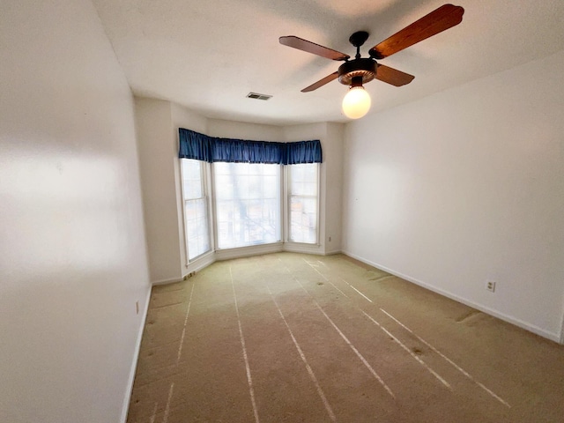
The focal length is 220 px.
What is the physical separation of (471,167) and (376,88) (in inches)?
55.5

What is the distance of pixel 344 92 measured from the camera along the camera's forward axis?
8.86ft

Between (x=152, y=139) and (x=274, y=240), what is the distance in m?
2.73

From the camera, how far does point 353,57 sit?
2.02 metres

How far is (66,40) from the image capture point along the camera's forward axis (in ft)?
3.21

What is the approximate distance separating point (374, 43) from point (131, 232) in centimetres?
270

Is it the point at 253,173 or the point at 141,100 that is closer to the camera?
the point at 141,100

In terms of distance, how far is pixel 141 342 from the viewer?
6.88 feet

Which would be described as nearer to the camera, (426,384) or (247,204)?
(426,384)

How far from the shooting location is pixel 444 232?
286 cm

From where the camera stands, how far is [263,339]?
213 centimetres

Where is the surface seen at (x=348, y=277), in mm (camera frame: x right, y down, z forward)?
(1023, 1010, 3459)

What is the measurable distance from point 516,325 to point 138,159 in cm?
461

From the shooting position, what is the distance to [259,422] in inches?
55.5

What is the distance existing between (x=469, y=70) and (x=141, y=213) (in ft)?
12.8

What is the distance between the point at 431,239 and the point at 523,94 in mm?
1744

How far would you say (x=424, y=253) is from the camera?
310cm

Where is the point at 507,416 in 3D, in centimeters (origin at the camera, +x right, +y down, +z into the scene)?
(143, 130, 142)

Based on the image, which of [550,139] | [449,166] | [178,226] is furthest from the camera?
[178,226]

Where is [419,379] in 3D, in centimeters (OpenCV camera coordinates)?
(104, 126, 169)

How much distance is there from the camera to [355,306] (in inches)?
105

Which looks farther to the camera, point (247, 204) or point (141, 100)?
point (247, 204)

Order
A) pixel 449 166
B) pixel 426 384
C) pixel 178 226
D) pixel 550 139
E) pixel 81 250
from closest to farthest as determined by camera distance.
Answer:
pixel 81 250
pixel 426 384
pixel 550 139
pixel 449 166
pixel 178 226
